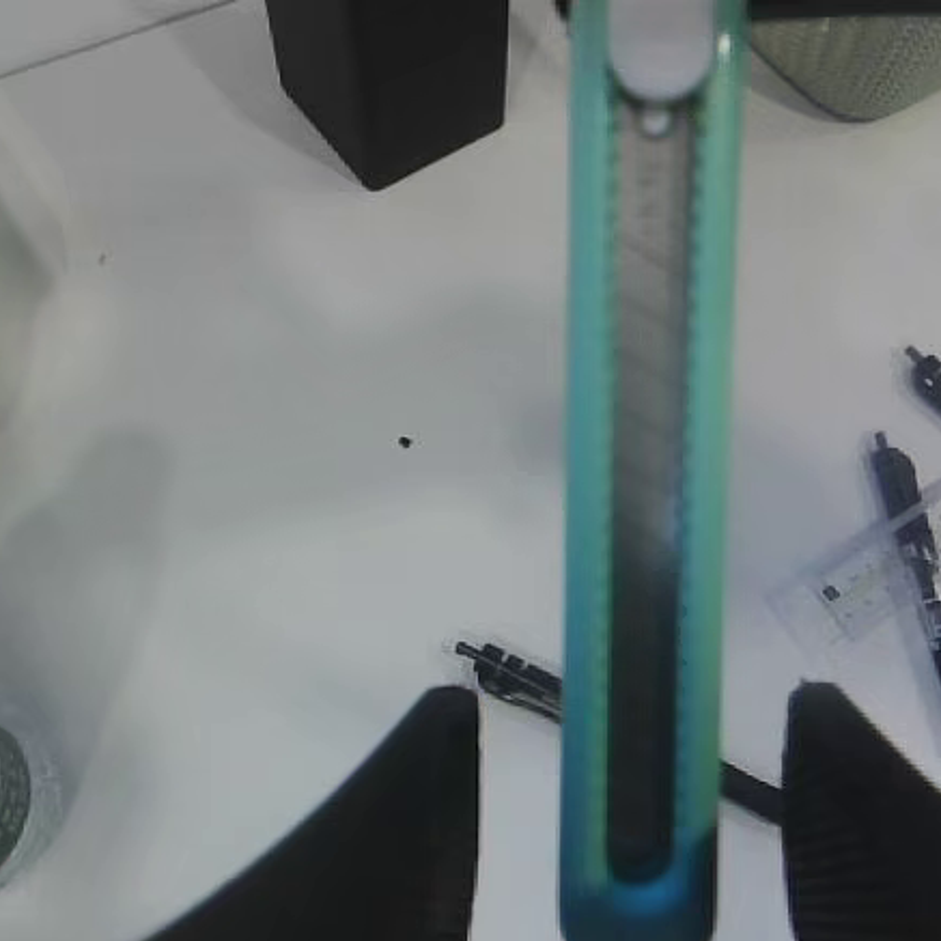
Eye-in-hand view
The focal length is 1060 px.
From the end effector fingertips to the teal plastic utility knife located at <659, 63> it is 7.4 cm.
